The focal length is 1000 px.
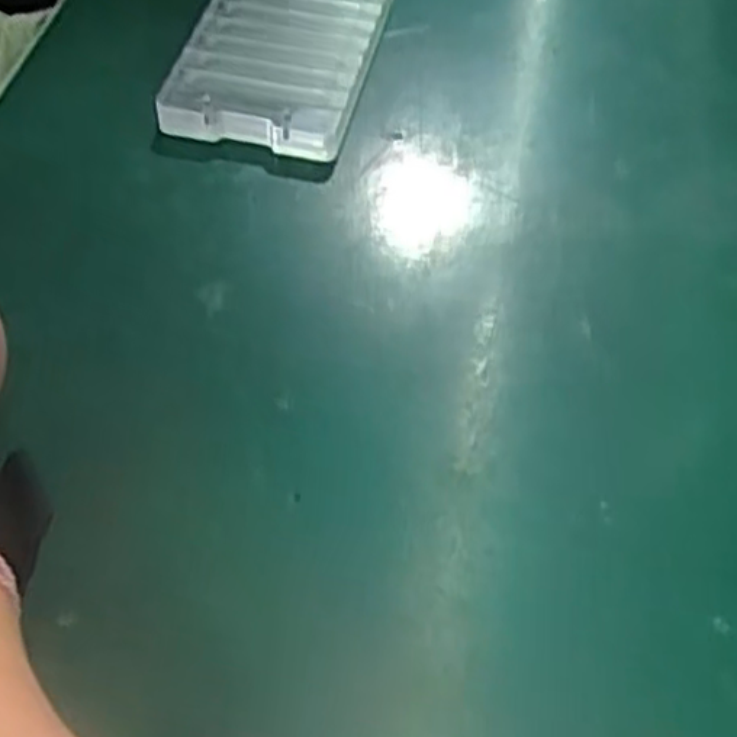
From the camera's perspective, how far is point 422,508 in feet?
0.94

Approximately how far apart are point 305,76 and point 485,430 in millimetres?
197

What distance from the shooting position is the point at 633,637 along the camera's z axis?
0.26 metres

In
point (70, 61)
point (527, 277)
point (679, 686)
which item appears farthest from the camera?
point (70, 61)

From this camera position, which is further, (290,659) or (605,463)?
(605,463)

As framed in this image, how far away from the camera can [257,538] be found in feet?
0.93

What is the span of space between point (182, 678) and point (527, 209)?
220 millimetres

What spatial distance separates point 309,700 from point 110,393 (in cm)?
11.9

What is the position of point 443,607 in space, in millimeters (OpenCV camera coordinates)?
(20, 64, 266)

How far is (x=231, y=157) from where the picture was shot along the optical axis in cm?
40.9

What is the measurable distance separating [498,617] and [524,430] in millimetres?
63

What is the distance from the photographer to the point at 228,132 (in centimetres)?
40.5

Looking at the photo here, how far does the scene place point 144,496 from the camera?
291 mm

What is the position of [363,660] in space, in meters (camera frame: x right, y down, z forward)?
(-0.001, 0.075, 0.257)

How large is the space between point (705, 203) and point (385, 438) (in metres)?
0.17

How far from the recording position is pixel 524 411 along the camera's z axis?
30.8 cm

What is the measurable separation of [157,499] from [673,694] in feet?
0.50

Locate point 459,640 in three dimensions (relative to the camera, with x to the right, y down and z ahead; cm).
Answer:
(2.4, 7.1, 26.1)

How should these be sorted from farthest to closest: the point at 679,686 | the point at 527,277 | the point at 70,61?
1. the point at 70,61
2. the point at 527,277
3. the point at 679,686

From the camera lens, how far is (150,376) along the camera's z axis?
1.051ft

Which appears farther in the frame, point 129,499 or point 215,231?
point 215,231

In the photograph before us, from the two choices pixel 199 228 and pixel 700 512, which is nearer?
pixel 700 512

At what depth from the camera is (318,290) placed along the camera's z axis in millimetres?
350
